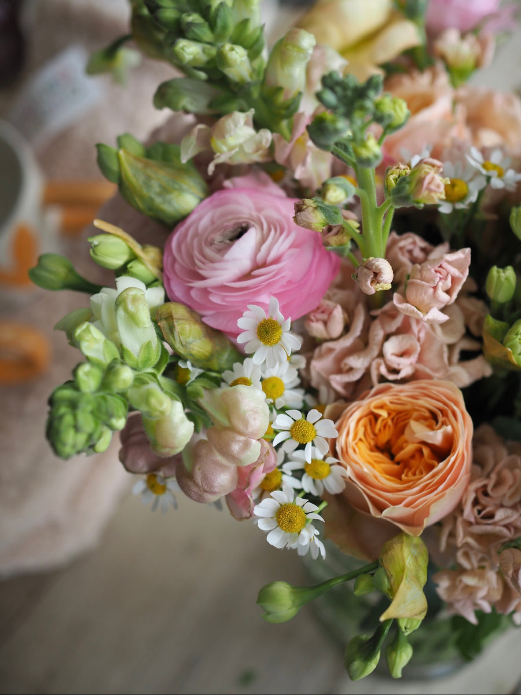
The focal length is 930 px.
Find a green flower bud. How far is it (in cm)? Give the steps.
Pixel: (160, 187)
Endpoints: (119, 171), (200, 201)
Span in pixels = √((200 - 119)² + (201 - 171)²) = 86 px
Actual span ≈ 3.0 cm
Distance = focal length × actual span / span in pixels = 930 × 3.0 / 86 = 32.4 cm
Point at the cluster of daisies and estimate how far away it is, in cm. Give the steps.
Pixel: (283, 432)
Endpoints: (271, 299), (287, 547)
Span in pixels = √((287 - 271)² + (547 - 299)²) = 249 px
Actual span ≈ 8.0 cm
Distance = focal length × actual span / span in pixels = 930 × 8.0 / 249 = 29.9 cm
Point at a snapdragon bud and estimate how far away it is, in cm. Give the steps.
Pixel: (136, 329)
Endpoints: (127, 287), (145, 369)
Span in pixels = √((145 - 127)² + (369 - 287)²) = 84 px
Actual span ≈ 2.6 cm
Distance = focal length × actual span / span in pixels = 930 × 2.6 / 84 = 28.8 cm
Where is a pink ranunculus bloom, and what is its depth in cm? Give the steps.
Pixel: (245, 258)
Endpoints: (164, 256), (338, 261)
Span in pixels = √((338 - 164)² + (261 - 256)²) = 174 px
Actual span ≈ 5.7 cm
Distance = focal length × actual span / span in pixels = 930 × 5.7 / 174 = 30.5 cm
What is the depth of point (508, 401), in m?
0.361
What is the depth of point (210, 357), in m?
0.313
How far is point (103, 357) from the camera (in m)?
0.278
